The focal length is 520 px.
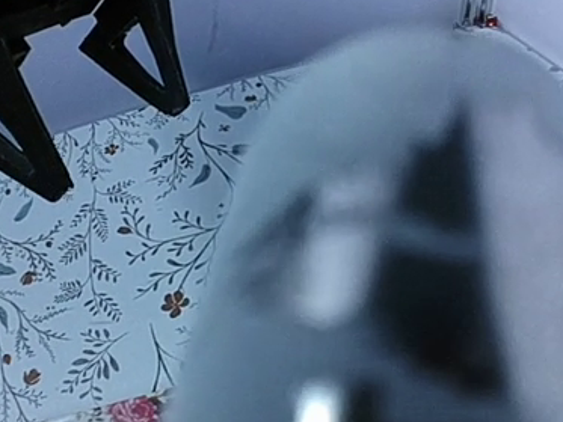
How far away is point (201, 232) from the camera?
362 mm

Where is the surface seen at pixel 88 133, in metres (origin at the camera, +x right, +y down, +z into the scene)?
(-0.182, -0.071, 0.456)

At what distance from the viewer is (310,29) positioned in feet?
1.878

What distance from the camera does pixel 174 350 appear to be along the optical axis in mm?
296

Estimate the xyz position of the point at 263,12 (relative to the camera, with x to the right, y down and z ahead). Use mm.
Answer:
(-22, -218, 539)

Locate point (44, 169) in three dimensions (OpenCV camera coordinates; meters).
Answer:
(-0.093, -0.015, 0.187)

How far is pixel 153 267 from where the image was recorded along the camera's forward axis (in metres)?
0.342

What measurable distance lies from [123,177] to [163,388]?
0.638 feet

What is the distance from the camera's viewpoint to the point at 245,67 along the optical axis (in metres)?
0.576

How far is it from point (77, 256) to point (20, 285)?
0.048 metres

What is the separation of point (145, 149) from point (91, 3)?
0.667 ft

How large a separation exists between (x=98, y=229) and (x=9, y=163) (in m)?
0.181

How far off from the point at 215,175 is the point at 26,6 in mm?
220

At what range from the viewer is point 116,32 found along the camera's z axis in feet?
0.859

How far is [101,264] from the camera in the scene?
34.5 centimetres

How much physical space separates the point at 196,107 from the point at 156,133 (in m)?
0.050

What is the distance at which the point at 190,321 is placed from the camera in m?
0.310

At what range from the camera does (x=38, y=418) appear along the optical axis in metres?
0.265
